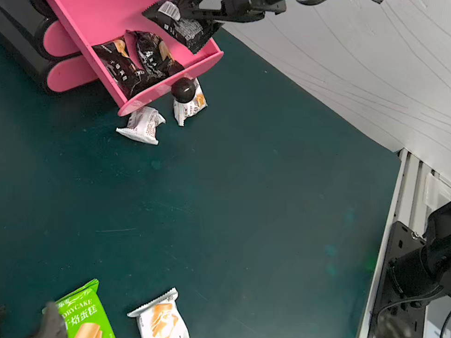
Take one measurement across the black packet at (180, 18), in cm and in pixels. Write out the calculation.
Actual span ≈ 6.7 cm
Opposite edges: (158, 1), (208, 39)
Span in the image = sqrt((208 - 158)^2 + (39 - 1)^2) = 63 px
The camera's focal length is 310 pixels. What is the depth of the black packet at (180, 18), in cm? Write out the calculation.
Depth = focal length * actual span / span in the image = 310 * 6.7 / 63 = 33.0 cm
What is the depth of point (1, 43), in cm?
45.5
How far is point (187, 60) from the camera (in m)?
0.408
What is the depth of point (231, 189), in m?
0.453
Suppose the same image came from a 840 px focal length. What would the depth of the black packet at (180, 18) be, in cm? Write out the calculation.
Depth = focal length * actual span / span in the image = 840 * 6.7 / 63 = 89.3 cm
